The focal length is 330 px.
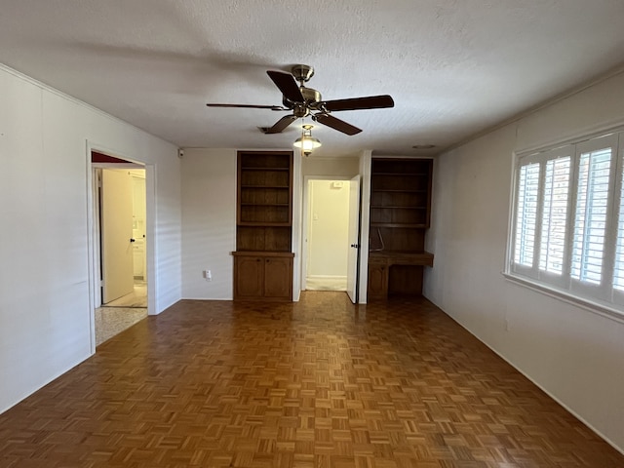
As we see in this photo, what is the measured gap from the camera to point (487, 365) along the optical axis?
3105 mm

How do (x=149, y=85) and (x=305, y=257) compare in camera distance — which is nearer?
(x=149, y=85)

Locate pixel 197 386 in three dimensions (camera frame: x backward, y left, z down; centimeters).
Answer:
(-263, 91, 121)

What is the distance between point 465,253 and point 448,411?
2340 mm

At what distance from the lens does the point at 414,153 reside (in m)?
5.20

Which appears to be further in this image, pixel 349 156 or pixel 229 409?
pixel 349 156

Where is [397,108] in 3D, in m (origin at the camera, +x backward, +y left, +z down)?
(-2.96, -0.76, -1.12)

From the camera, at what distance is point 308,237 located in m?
6.94

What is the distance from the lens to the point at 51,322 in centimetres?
266

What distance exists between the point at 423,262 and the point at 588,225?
3039 mm

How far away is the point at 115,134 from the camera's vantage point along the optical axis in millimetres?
3471

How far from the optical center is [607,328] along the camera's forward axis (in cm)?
211

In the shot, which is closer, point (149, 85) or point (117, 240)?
point (149, 85)

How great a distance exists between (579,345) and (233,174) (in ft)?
14.7

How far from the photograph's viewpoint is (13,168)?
232cm

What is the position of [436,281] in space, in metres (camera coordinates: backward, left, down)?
(-5.23, -1.96, 0.75)

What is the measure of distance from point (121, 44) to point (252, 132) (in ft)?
6.85

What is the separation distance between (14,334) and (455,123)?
4151 millimetres

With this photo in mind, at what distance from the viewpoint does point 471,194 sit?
13.4 ft

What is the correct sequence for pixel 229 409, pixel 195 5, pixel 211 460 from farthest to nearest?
pixel 229 409 > pixel 211 460 > pixel 195 5

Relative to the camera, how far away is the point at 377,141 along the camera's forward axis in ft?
14.3

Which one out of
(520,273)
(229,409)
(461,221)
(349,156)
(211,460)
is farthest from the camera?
(349,156)

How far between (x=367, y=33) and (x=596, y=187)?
187 cm
